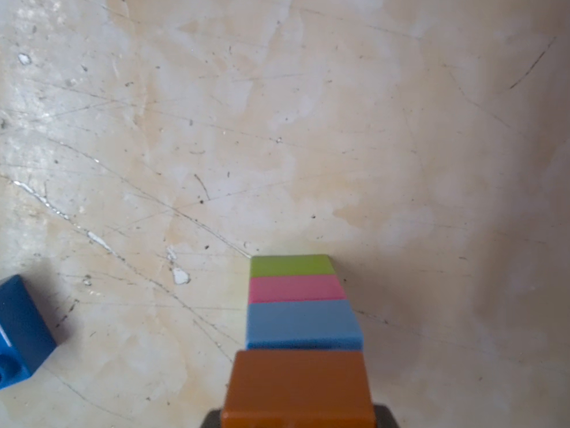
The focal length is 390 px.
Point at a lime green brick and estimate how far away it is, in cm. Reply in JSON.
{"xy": [292, 265], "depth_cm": 14.6}
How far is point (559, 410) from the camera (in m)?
0.188
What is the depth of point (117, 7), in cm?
13.1
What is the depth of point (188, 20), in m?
0.134
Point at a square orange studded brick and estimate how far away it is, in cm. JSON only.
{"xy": [299, 412], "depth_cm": 8.1}
